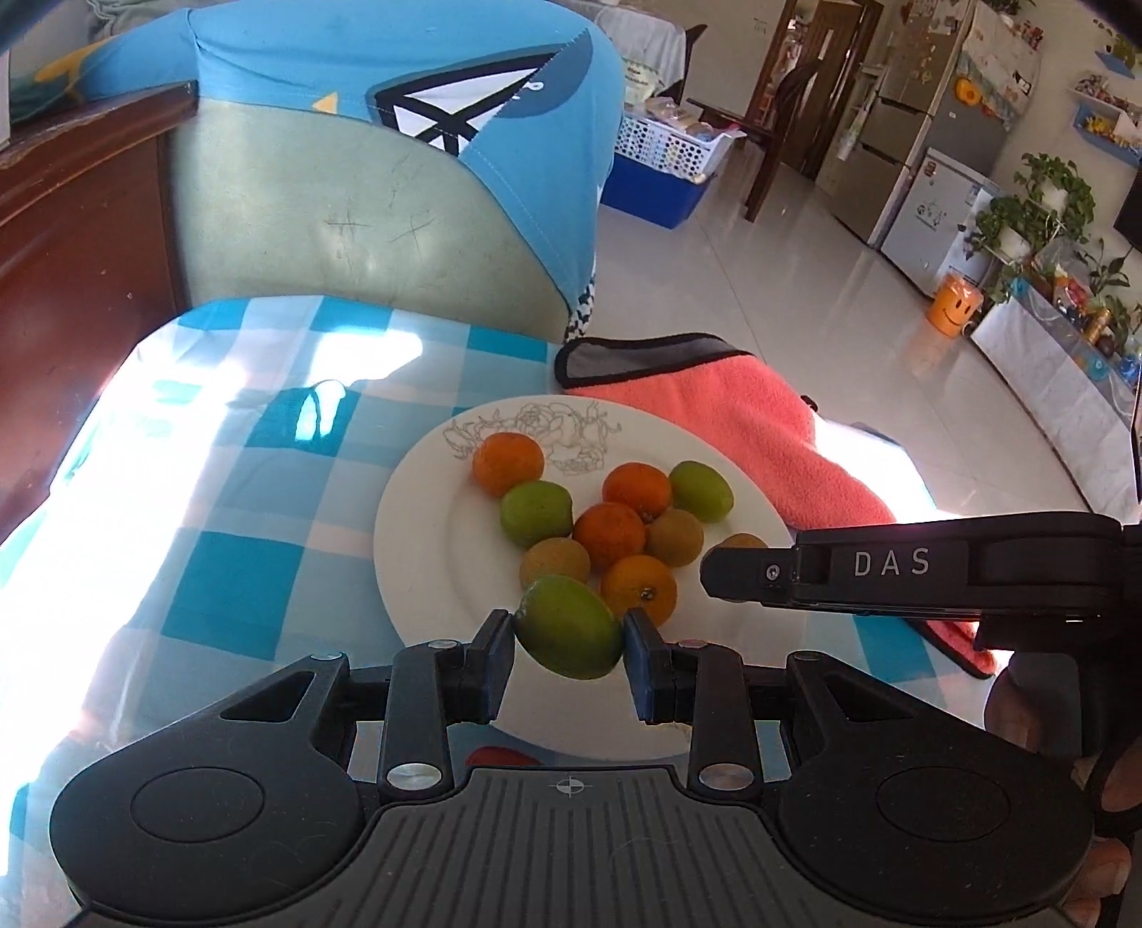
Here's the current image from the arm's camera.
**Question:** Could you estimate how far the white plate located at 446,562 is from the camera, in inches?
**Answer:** ~9 inches

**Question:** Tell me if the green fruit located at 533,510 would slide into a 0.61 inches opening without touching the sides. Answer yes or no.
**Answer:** no

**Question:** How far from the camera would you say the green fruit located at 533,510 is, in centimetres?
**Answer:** ~23 centimetres

